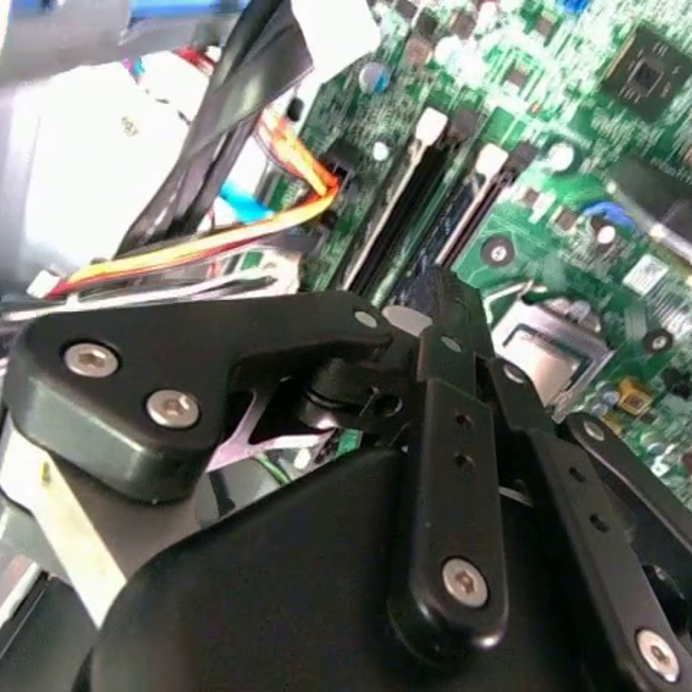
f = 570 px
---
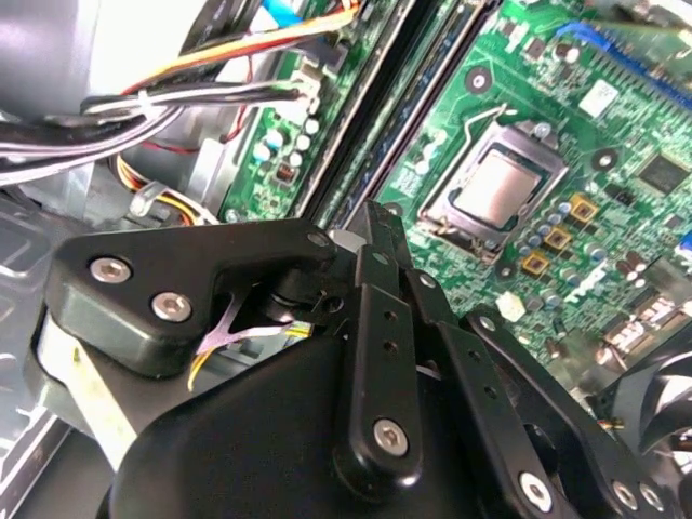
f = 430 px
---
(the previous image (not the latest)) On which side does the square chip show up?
right
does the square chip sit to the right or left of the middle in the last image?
right
